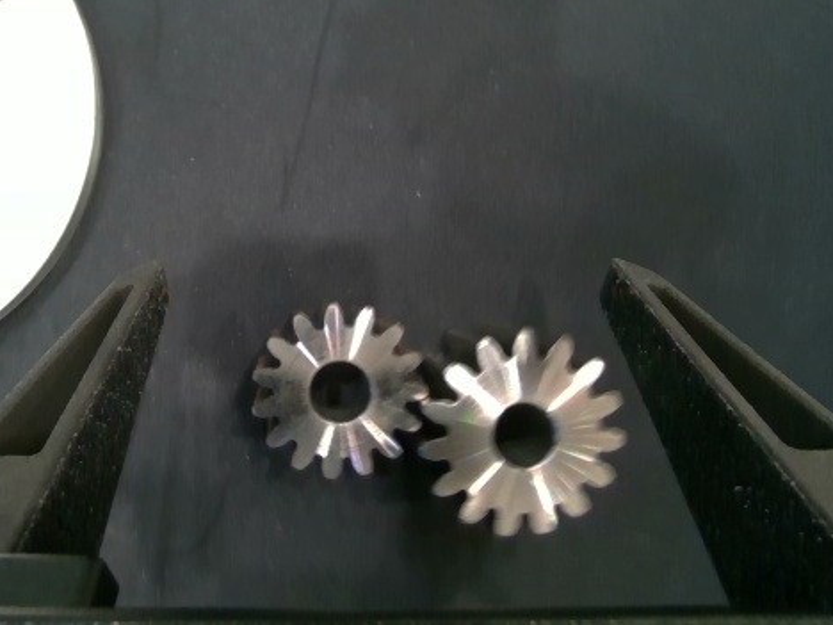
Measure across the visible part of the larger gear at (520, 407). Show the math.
Actual size ≈ 4.2 cm
Edges: (516, 343), (527, 517)
Apparent size = √((527 - 516)² + (517 - 343)²) = 174 px
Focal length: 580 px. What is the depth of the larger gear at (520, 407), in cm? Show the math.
Depth = focal length × actual size / apparent size = 580 × 4.2 / 174 = 14.0 cm
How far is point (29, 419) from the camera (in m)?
0.083
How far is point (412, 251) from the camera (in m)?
0.164
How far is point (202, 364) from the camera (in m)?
0.161
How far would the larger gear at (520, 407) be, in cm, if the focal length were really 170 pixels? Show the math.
Depth = focal length × actual size / apparent size = 170 × 4.2 / 174 = 4.1 cm
